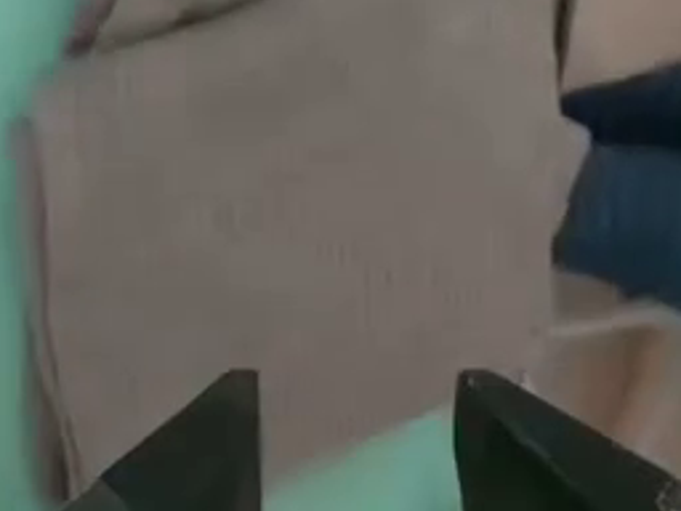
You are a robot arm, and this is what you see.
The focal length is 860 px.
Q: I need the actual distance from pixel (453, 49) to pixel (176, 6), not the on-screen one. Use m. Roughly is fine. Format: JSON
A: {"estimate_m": 0.13}
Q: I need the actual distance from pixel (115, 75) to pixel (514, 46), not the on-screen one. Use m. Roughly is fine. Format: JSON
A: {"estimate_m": 0.19}
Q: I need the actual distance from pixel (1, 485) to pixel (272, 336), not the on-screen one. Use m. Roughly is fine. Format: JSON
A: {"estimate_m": 0.11}
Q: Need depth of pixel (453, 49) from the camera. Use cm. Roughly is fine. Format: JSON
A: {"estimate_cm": 38}
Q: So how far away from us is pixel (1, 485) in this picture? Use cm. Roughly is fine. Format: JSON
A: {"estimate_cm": 29}
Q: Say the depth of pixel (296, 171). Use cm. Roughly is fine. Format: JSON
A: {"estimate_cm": 33}
